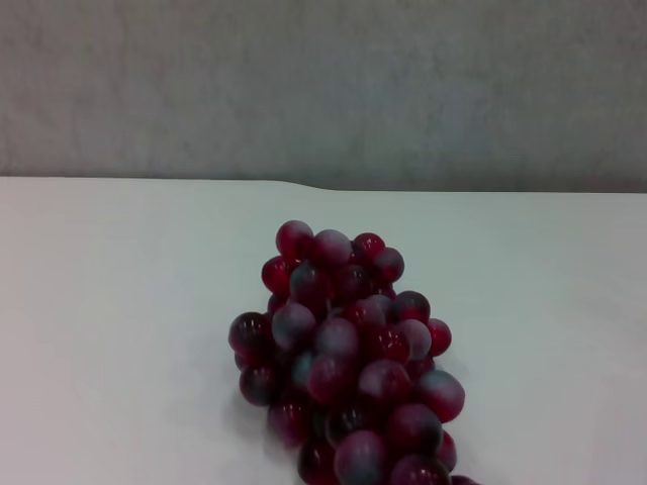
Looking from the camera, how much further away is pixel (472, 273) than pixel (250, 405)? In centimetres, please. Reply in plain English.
Estimated 13.1 cm.
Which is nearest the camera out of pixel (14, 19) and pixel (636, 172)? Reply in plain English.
pixel (14, 19)
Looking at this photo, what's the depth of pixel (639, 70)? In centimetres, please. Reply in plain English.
I'd estimate 54.7 cm.
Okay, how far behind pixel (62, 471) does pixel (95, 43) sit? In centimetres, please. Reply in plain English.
Close to 24.4 cm.
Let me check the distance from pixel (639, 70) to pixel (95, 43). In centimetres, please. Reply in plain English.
Best guess: 45.9 cm.
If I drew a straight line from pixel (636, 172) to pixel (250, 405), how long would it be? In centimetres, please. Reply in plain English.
Approximately 48.9 cm.
